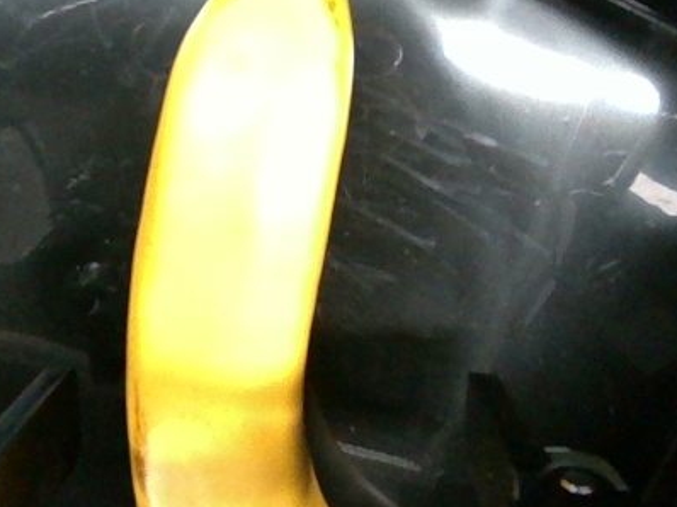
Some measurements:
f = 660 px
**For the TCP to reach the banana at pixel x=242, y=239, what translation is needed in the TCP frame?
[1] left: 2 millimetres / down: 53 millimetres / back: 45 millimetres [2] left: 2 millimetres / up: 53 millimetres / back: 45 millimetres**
[2]

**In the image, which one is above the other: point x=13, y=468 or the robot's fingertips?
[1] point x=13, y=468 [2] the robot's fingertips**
[2]

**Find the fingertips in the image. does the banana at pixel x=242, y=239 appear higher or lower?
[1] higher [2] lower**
[1]

